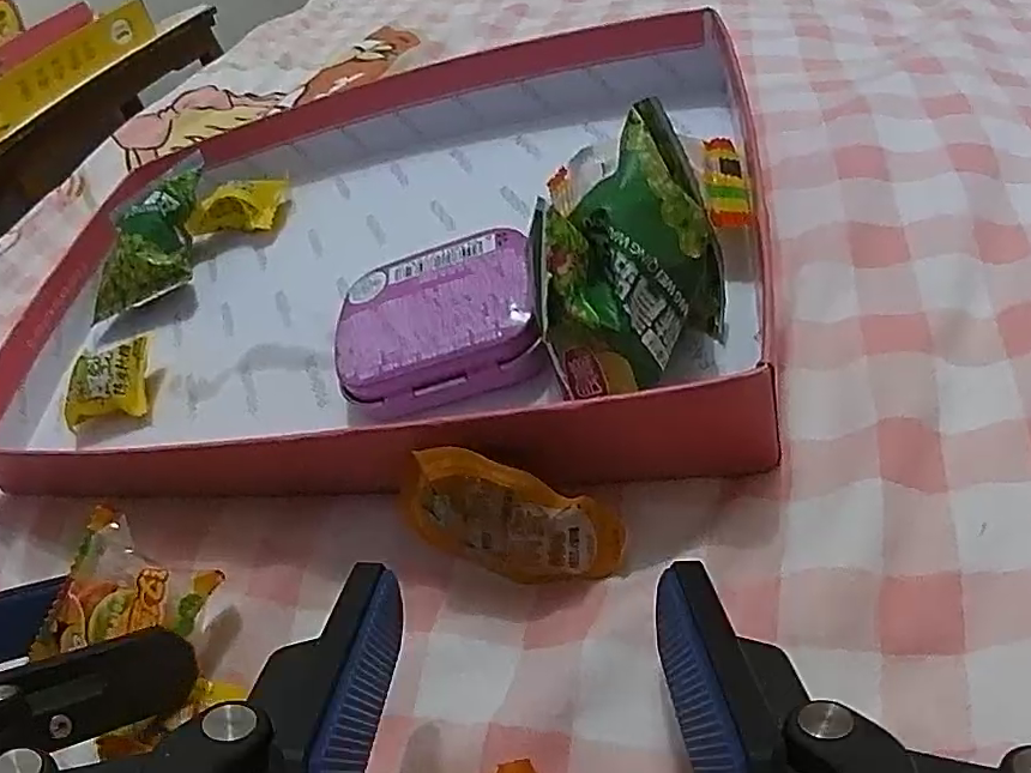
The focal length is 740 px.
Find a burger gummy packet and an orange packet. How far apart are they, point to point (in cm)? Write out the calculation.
Burger gummy packet: at (119, 601), depth ≈ 15.6 cm
Orange packet: at (508, 515), depth ≈ 14.1 cm
Gap in the image plane ≈ 10.1 cm
Depth gap = 15.6 - 14.1 = 1.5 cm
Distance = √(gap in the image plane² + depth gap²) = √(10.1² + 1.5²) = 10.2 cm
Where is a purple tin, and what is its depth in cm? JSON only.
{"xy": [440, 331], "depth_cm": 18.2}
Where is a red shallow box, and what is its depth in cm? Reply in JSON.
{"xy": [651, 426], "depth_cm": 14.0}
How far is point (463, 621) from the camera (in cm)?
15.0
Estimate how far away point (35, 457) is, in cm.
19.1
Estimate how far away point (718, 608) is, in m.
0.104
